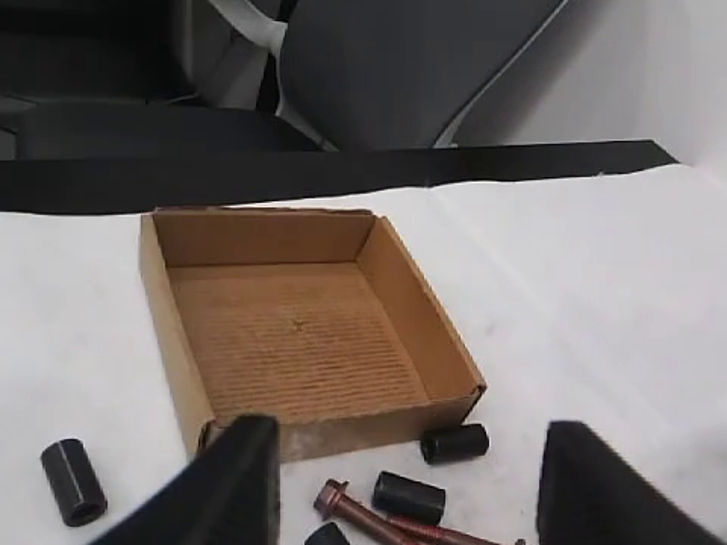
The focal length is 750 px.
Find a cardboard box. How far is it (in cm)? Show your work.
Location: (300, 315)
Opposite edges: (160, 347), (435, 299)
Span in the image = √((435 − 160)² + (347 − 299)²) = 279 px
Actual span ≈ 15.7 cm
Depth = focal length × actual span / span in the image = 750 × 15.7 / 279 = 42.2 cm
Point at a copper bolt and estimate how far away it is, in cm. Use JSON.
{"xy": [330, 503], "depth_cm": 34.8}
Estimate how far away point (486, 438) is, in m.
0.410
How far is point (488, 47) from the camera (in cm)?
90.1
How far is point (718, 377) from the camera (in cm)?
55.2
